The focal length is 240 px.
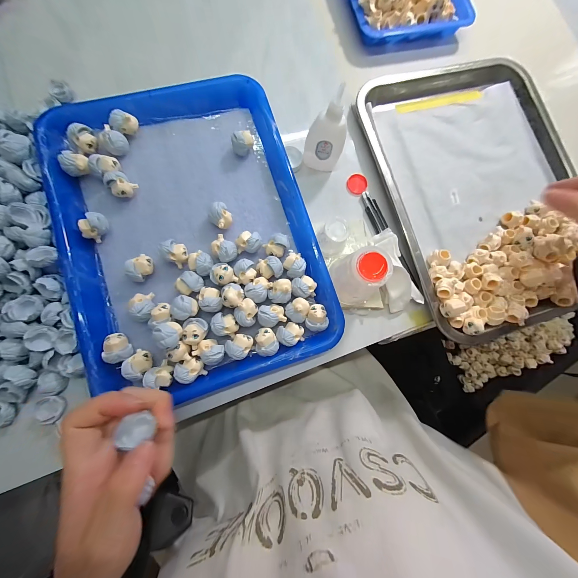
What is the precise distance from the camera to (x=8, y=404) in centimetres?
22.8

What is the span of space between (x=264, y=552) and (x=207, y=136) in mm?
393

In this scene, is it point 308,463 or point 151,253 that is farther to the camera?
point 151,253

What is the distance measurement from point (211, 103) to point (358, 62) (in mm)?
219

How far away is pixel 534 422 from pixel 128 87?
0.62m

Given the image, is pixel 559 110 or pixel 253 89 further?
pixel 559 110

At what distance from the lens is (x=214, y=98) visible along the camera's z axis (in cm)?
29.5

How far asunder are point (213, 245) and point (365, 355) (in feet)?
1.04

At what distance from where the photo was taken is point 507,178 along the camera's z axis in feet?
1.07

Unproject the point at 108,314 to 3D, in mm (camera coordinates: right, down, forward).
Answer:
(-187, 26, 251)

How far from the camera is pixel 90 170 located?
25.7 centimetres

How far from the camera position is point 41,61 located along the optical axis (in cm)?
31.4

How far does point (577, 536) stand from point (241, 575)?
0.782 ft

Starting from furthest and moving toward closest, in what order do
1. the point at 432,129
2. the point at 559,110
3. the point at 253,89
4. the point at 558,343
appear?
1. the point at 558,343
2. the point at 559,110
3. the point at 432,129
4. the point at 253,89

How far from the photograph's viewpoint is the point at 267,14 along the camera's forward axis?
32.7 centimetres

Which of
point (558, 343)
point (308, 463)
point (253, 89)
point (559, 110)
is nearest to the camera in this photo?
point (308, 463)

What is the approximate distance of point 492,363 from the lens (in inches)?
20.84

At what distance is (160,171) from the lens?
0.28 metres

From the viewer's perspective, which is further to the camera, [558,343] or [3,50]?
[558,343]

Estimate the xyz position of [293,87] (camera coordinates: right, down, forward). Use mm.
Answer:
(5, -263, 316)

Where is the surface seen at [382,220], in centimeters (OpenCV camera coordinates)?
(11.5, -8.4, 29.8)

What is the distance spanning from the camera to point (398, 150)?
12.61 inches

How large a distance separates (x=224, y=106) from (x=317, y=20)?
0.20 m
